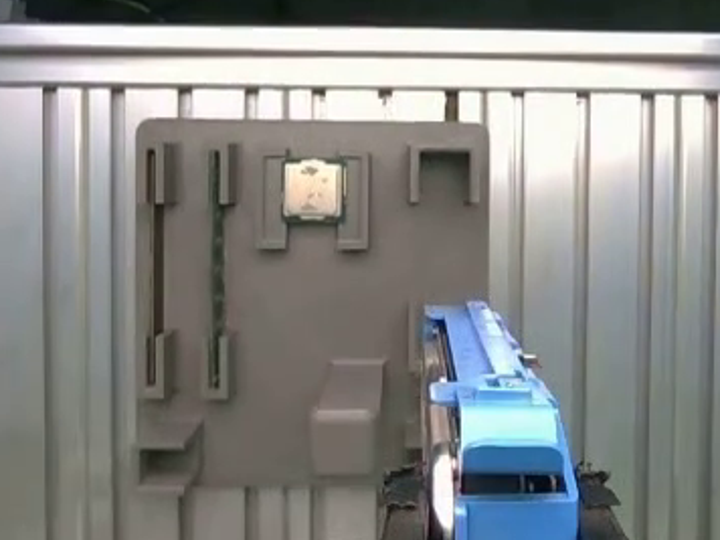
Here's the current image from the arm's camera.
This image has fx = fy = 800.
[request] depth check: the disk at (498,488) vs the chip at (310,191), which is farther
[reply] chip
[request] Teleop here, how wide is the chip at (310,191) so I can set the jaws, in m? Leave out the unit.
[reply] 0.036
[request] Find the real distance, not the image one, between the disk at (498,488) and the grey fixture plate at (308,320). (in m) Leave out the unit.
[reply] 0.345
